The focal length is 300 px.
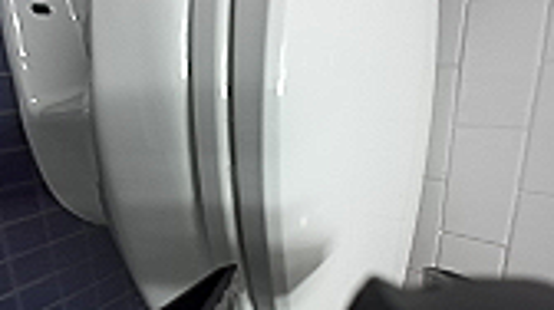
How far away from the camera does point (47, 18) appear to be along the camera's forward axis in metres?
0.403

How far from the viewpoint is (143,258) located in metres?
0.158

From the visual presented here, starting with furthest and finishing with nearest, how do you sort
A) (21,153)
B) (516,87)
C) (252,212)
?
1. (21,153)
2. (516,87)
3. (252,212)

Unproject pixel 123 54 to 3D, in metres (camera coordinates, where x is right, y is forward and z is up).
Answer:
(-0.065, 0.129, 0.048)

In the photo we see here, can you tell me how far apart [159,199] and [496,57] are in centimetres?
42.1

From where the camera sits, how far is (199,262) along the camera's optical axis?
0.147 meters

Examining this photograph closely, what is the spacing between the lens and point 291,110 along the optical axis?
0.126 metres

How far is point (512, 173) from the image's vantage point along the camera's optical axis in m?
0.368

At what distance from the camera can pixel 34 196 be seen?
43.4cm

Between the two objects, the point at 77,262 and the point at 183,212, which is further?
the point at 77,262

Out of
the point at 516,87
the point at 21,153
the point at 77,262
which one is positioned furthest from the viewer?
the point at 77,262

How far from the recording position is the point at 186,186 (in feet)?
0.444

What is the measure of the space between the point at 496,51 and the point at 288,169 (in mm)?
379

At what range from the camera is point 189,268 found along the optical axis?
0.492 feet

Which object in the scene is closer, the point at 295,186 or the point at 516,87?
the point at 295,186

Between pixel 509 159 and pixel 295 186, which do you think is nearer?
pixel 295 186

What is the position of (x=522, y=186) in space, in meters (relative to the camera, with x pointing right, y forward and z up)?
(0.310, 0.364, -0.028)

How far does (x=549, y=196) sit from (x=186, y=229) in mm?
428

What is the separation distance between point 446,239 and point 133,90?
1.476ft

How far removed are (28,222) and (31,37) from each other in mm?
260

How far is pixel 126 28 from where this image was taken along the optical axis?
0.126 meters

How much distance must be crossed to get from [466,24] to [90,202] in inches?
22.07

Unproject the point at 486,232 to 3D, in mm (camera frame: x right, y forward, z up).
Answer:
(287, 394, -93)
